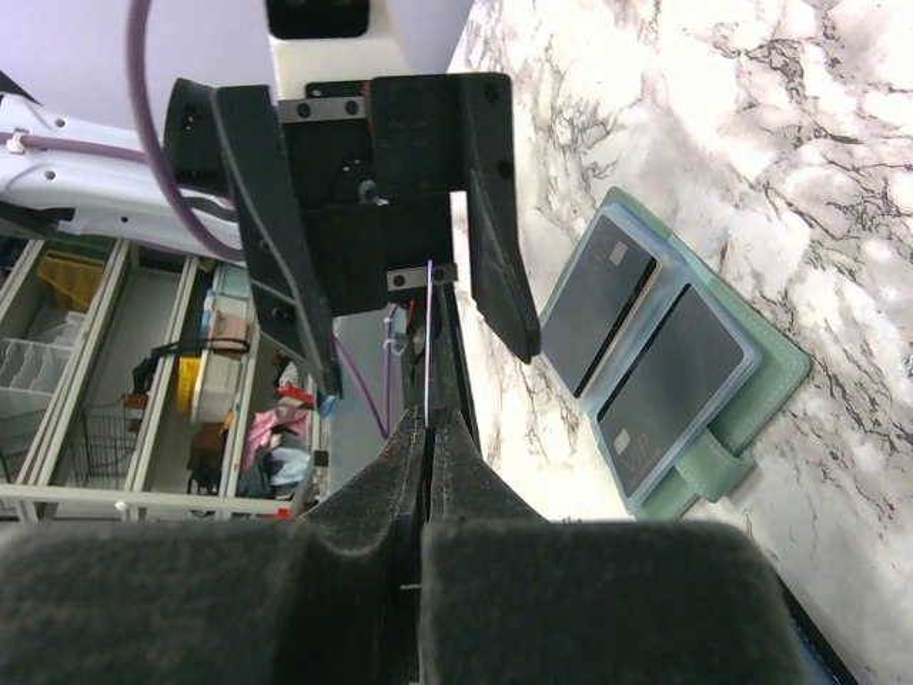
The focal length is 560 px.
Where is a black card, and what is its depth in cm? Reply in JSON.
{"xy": [614, 270], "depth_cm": 28.3}
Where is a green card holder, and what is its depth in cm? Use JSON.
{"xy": [718, 460], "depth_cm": 21.1}
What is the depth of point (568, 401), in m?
0.332
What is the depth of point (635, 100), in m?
0.316
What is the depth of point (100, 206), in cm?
41.3
